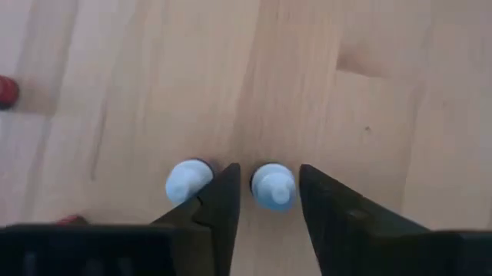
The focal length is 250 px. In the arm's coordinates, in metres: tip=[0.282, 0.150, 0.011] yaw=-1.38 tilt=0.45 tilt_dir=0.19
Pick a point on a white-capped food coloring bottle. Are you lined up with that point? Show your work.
White-capped food coloring bottle: pixel (272, 186)
Going straight down, the gripper lands at: (269, 180)
Gap right in the image ≈ 0.000 m
Gap up in the image ≈ -0.001 m
Image right, in the arm's axes = (cos(yaw), sin(yaw)) = (cos(-1.38), sin(-1.38)) = (0.190, -0.982)
Image up, in the arm's axes = (-sin(yaw), cos(yaw)) = (0.982, 0.190)
Move = gap right × image right + gap up × image up = 0.000 × (0.190, -0.982) + (-0.001) × (0.982, 0.190) = (-0.001, 0.000) m
Target = tip + move = (0.282, 0.150) + (-0.001, 0.000) = (0.281, 0.150) m
Distance to move = √((-0.001)² + 0.000²) = 0.001 m
Lined up (within 0.02 m)? 0.001 < 0.02, so yes
